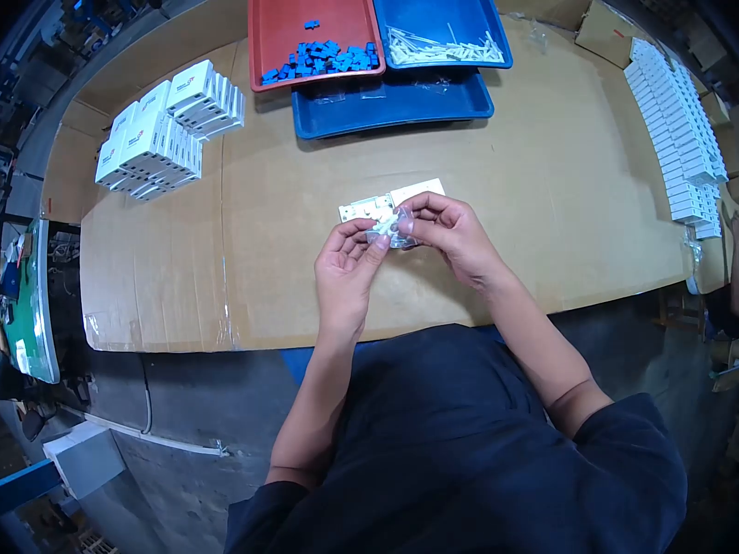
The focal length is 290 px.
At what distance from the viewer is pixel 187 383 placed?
125.1 cm

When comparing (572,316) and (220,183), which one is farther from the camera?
(572,316)

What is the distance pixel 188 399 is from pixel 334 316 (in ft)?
4.799

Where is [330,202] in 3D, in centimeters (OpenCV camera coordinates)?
(-6.5, -12.6, 46.8)

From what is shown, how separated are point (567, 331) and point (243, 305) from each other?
1.050 m

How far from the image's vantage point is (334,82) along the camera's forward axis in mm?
455

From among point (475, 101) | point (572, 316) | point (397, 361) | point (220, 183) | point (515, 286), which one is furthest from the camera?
point (572, 316)

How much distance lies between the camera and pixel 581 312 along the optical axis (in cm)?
88.2

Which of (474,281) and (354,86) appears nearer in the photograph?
(474,281)

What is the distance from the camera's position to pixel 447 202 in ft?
1.069

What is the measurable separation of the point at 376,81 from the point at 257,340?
0.541m

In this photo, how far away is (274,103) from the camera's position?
0.474 m

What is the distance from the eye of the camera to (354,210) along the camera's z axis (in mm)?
457

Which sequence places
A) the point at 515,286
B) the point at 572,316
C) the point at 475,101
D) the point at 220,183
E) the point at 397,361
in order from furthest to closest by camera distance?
the point at 572,316
the point at 220,183
the point at 475,101
the point at 397,361
the point at 515,286

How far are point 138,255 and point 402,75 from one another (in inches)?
27.22

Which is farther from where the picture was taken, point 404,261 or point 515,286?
point 404,261

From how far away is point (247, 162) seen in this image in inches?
19.16

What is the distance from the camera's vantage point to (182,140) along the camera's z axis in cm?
41.3

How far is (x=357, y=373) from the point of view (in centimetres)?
39.6

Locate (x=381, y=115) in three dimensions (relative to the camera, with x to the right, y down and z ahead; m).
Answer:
(0.022, -0.286, 0.446)

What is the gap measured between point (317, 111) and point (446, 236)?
36.2 centimetres

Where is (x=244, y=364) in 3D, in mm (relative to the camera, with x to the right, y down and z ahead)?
(-617, 427, 1260)

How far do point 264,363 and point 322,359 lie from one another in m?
1.093
